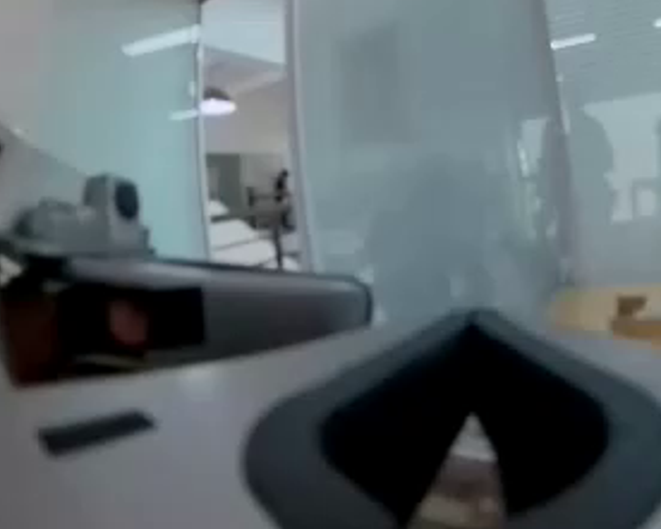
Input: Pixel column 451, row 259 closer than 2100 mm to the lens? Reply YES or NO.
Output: YES
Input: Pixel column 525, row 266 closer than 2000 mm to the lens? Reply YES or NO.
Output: YES
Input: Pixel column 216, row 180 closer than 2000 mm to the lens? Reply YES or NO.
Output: NO
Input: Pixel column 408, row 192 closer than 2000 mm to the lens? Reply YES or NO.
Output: YES
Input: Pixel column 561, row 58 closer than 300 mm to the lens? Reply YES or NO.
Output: NO
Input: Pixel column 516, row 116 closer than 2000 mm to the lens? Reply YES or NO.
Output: YES
